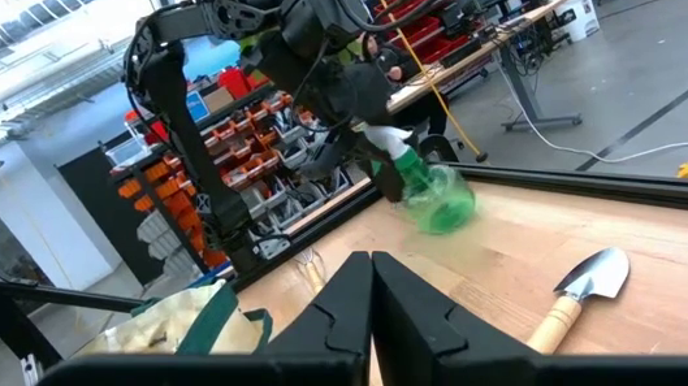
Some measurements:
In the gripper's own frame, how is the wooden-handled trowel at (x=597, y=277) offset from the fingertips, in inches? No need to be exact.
You'd move 8 in to the right, 5 in down and 8 in forward.
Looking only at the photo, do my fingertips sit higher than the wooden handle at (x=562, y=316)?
Yes.
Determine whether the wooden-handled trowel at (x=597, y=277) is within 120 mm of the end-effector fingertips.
no
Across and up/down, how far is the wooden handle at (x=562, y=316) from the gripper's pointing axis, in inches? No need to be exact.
To line the gripper up with the wooden handle at (x=562, y=316) in its own frame, it should move 6 in to the right and 5 in down.
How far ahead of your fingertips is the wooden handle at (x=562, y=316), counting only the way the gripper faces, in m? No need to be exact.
About 0.16 m along the axis.
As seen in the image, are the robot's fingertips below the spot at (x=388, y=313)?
No.
